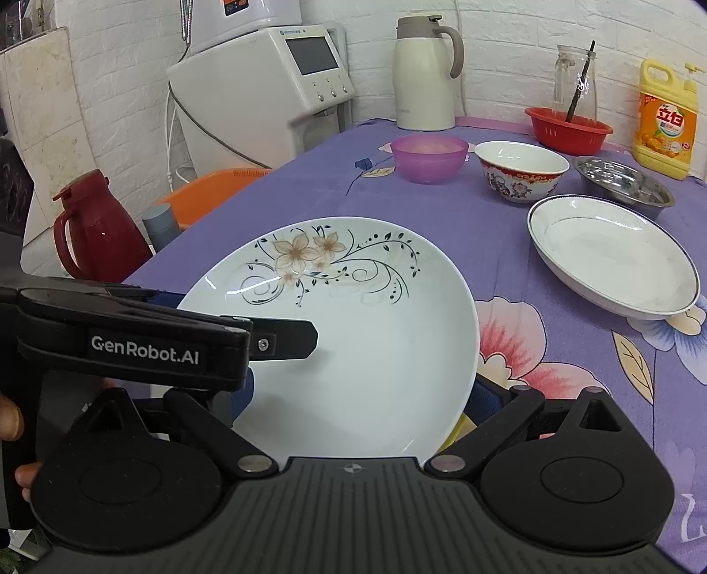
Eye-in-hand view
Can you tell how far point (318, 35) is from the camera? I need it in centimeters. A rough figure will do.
Looks like 59 cm.
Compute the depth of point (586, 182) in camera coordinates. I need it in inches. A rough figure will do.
Estimated at 11 in.
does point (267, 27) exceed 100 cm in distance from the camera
No.
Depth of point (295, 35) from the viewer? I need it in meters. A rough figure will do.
It's about 0.53 m away.
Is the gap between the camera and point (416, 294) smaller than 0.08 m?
No.
